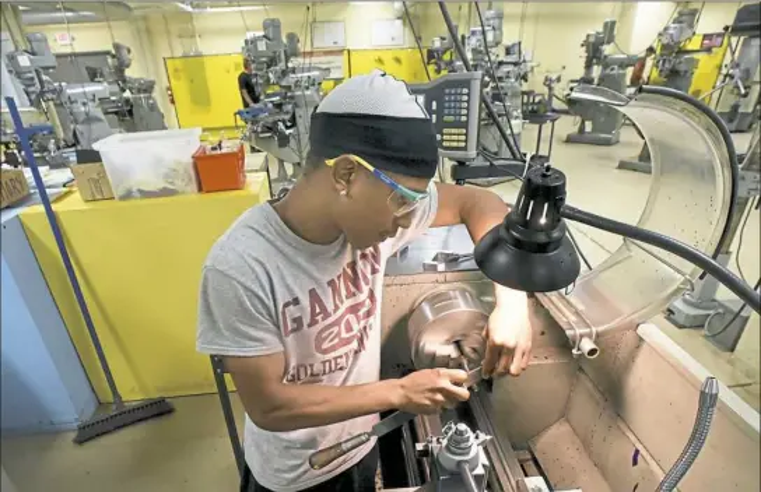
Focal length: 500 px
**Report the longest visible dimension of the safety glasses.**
17 cm

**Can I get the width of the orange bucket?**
20 cm

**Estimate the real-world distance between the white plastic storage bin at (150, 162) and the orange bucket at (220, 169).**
26 cm

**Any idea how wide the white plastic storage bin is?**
34 cm

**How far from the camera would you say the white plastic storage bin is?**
191 cm

